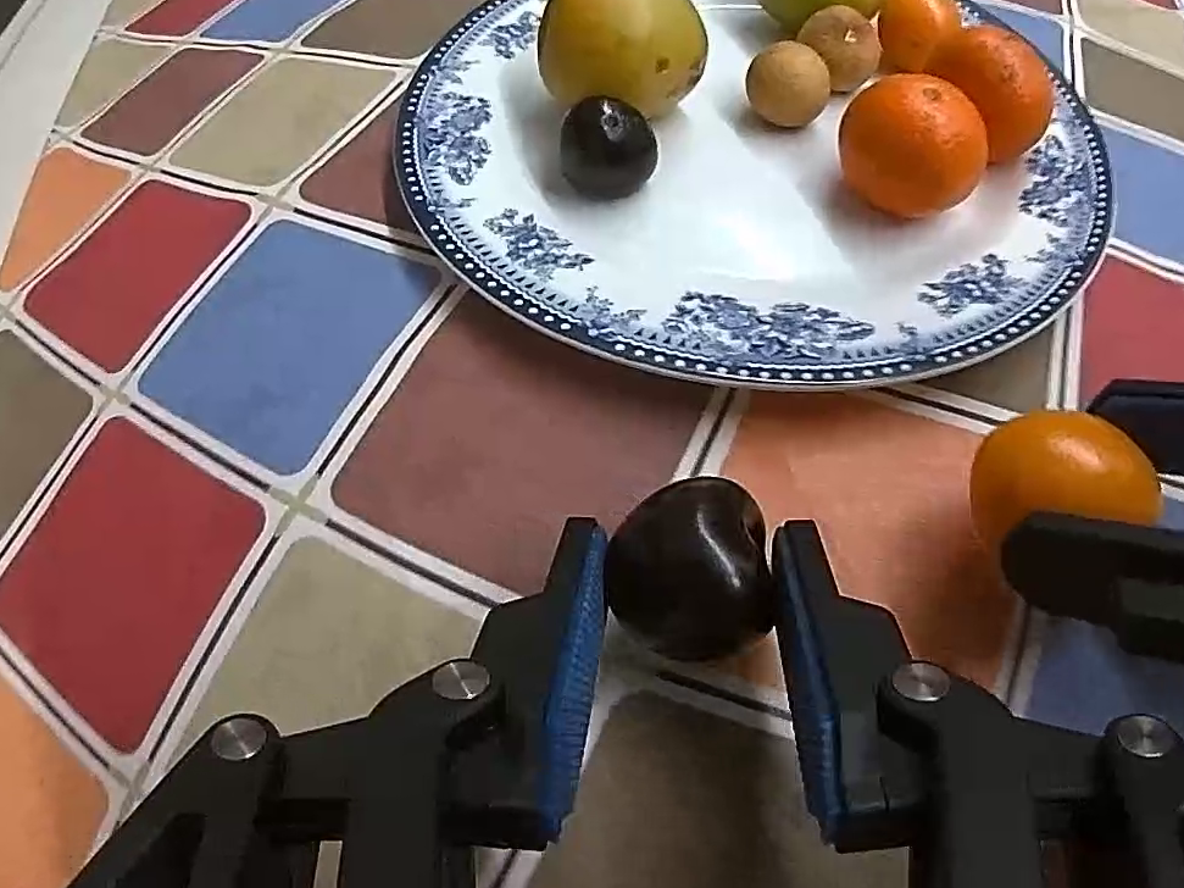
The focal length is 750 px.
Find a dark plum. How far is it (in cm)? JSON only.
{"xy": [691, 572], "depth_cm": 10.7}
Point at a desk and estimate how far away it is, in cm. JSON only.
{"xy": [246, 353], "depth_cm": 16.7}
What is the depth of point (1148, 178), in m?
0.22
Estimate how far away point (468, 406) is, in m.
0.16
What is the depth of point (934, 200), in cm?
18.1
